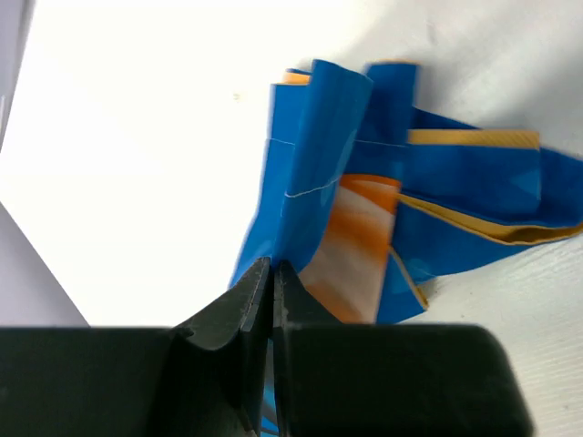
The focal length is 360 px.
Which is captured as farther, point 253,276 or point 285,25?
point 285,25

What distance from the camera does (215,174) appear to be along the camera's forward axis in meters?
0.336

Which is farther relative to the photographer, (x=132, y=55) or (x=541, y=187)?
(x=132, y=55)

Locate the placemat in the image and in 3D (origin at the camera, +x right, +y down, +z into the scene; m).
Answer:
(365, 182), at (0.053, -0.029, 0.242)

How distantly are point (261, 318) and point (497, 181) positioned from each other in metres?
0.182

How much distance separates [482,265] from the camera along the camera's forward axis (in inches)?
8.99

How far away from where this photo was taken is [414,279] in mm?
255

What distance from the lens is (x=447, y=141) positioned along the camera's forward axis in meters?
0.217

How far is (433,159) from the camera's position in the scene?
0.729 ft

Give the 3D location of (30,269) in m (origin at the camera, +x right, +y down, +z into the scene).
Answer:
(-0.430, 0.074, 0.588)

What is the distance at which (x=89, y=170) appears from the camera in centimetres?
43.8

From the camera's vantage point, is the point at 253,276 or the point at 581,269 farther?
the point at 581,269

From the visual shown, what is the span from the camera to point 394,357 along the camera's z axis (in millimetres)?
32

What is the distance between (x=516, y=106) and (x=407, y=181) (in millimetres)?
76

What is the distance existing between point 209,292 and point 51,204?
11.77 inches

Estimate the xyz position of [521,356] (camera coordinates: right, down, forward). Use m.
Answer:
(0.168, 0.095, 0.253)

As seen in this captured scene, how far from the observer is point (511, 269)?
0.239 m

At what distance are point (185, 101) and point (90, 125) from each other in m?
0.155
